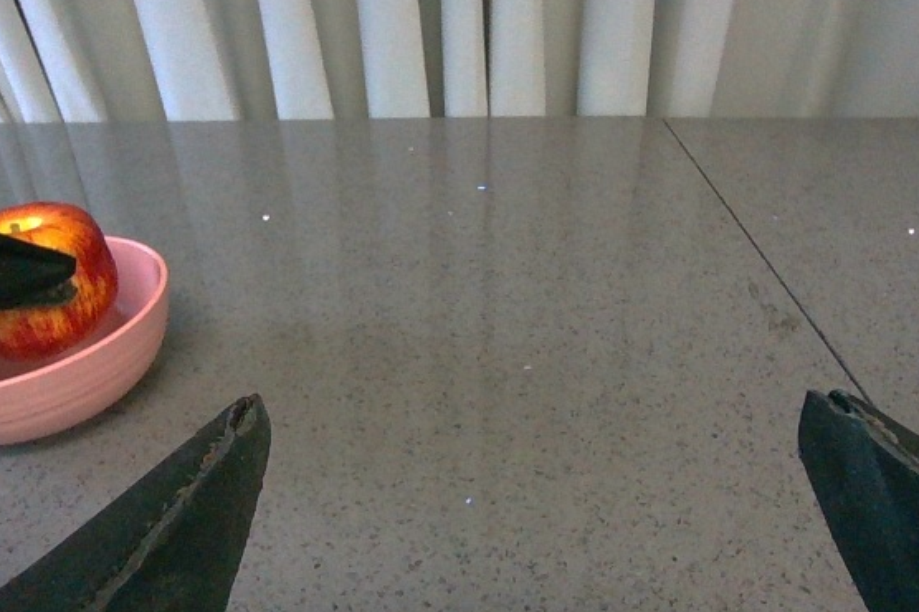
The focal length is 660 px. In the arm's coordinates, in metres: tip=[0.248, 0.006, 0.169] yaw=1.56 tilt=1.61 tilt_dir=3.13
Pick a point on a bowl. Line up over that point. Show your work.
Bowl: pixel (66, 386)
Going straight down, the gripper lands: below the picture
Error right in the picture ≈ -0.171 m
Error up in the picture ≈ 0.132 m
Picture right, in the arm's axes = (cos(yaw), sin(yaw)) = (cos(1.56), sin(1.56)) = (0.011, 1.000)
Picture up, in the arm's axes = (-sin(yaw), cos(yaw)) = (-1.000, 0.011)
Move = error right × picture right + error up × picture up = -0.171 × (0.011, 1.000) + 0.132 × (-1.000, 0.011) = (-0.134, -0.170) m
Goal = tip + move = (0.248, 0.006) + (-0.134, -0.170) = (0.114, -0.164) m
Length of the move = √((-0.134)² + (-0.170)²) = 0.216 m
Lined up before the move (within 0.02 m)? 0.216 ≥ 0.02, so no
